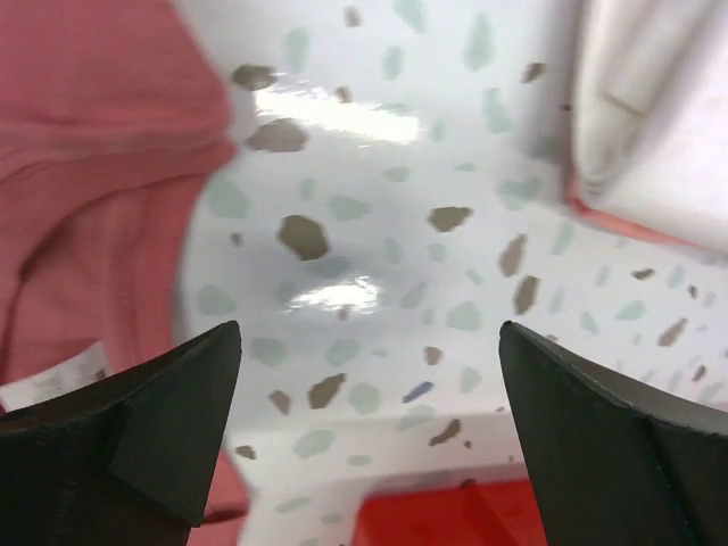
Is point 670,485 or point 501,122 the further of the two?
point 501,122

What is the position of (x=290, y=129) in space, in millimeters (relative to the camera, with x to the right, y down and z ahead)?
(-29, -53, 158)

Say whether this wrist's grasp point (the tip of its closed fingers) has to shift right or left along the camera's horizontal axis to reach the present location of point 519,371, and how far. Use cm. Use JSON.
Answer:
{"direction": "right", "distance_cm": 4.4}

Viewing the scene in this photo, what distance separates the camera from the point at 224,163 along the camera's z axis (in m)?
0.15

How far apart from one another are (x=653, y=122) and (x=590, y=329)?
0.13 meters

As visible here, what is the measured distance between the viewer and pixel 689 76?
0.14m

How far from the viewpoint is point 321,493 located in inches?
8.54

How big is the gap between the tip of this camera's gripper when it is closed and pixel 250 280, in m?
0.05

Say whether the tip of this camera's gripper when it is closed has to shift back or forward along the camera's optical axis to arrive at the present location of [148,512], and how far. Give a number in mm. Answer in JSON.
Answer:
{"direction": "back", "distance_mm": 61}

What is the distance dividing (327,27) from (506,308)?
14.4cm

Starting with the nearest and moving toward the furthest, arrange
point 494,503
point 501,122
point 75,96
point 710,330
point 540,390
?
point 540,390 < point 75,96 < point 501,122 < point 494,503 < point 710,330

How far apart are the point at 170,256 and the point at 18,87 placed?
65mm

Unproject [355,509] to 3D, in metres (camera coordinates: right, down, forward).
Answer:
(-0.009, 0.117, 0.227)

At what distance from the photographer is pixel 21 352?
153mm

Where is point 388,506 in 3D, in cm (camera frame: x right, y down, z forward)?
(0.8, 11.3, 22.2)

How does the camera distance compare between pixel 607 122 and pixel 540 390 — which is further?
pixel 607 122

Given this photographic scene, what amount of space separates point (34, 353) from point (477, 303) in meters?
0.18

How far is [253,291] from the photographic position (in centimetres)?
17.3

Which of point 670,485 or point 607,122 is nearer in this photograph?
point 670,485

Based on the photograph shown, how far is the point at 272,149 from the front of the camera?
15.9cm

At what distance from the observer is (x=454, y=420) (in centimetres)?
23.0

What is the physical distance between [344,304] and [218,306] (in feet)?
0.16

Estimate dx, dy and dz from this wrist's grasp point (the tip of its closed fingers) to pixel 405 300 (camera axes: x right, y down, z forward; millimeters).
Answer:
(16, -9, 47)

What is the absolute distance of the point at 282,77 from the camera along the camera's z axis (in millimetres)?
152

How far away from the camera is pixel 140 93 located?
13.9 centimetres

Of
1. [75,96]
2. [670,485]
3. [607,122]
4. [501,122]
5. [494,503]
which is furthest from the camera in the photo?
[494,503]

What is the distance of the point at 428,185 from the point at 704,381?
0.25 metres
